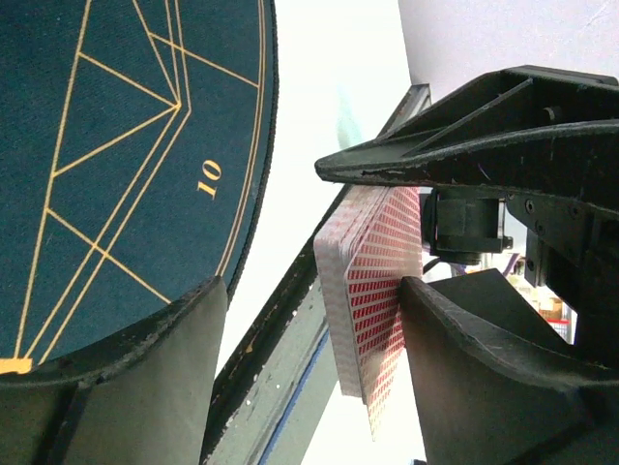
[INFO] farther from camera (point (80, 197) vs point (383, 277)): point (80, 197)
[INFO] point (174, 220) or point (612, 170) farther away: point (174, 220)
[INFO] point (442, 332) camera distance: 4 inches
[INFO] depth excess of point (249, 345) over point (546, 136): 9 inches
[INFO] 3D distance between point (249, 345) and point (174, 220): 5 inches
